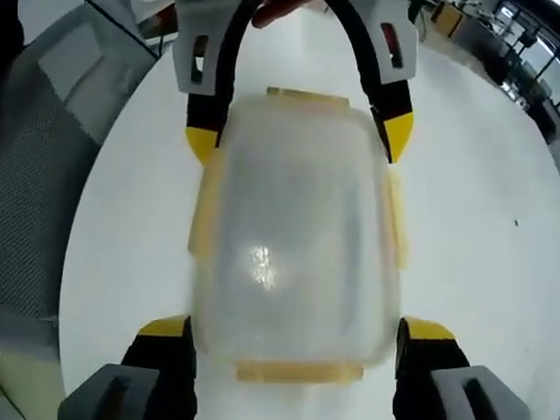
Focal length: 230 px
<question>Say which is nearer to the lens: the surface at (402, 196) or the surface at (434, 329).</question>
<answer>surface at (434, 329)</answer>
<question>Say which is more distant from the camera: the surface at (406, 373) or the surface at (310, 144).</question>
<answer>surface at (310, 144)</answer>
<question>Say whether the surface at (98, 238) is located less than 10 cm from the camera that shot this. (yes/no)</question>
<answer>no</answer>
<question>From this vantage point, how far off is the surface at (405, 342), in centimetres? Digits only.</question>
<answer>7.4</answer>
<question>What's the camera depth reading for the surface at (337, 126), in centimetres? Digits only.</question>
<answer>19.3</answer>
